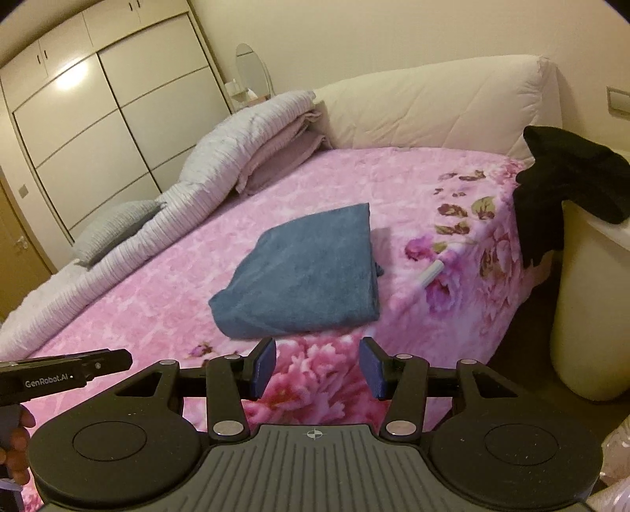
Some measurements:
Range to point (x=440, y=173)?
Point (x=440, y=173) sits about 615 mm away.
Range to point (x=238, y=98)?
Point (x=238, y=98) sits about 1720 mm away.
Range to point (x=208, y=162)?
Point (x=208, y=162) sits about 995 mm away.
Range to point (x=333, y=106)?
Point (x=333, y=106) sits about 1012 mm away.
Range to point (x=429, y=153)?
Point (x=429, y=153) sits about 741 mm away.
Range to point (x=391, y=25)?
Point (x=391, y=25) sits about 718 mm away.
